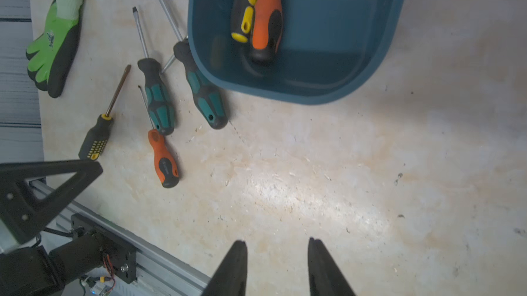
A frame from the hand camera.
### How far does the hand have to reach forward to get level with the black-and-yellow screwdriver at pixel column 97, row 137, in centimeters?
22.9 centimeters

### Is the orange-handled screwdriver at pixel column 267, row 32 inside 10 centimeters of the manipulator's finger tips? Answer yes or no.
no

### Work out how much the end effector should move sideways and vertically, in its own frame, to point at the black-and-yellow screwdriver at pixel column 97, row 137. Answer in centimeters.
left 30.9 centimeters; down 7.0 centimeters

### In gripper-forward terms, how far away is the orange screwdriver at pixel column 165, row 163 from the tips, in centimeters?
16.3 centimeters

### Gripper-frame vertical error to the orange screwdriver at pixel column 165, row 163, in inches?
down 2.8 inches

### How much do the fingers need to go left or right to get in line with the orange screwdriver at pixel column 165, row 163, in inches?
left 6.2 inches

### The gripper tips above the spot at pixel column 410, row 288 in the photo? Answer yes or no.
yes

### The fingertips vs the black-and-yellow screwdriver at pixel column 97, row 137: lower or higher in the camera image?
lower

